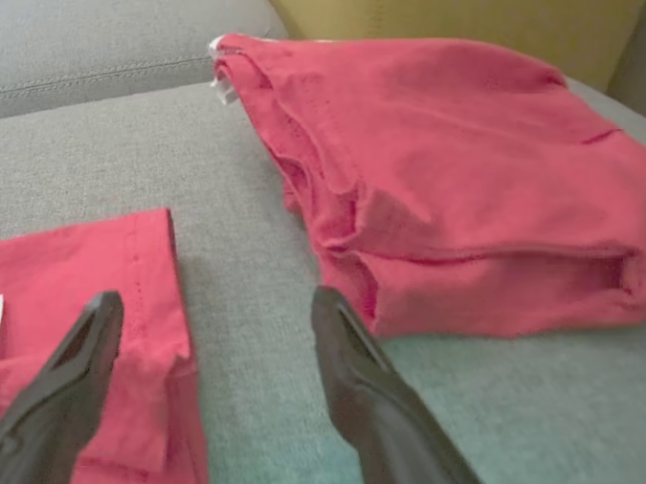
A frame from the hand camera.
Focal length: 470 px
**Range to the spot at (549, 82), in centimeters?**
24.3 cm, roughly.

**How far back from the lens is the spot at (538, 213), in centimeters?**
It's 16.3 cm away.

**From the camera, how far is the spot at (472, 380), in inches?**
Maybe 5.9 in.

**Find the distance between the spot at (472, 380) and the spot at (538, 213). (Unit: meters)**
About 0.055 m, straight-line.

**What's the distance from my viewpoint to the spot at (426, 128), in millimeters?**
The spot at (426, 128) sits about 175 mm away.

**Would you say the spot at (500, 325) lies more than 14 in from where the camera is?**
no

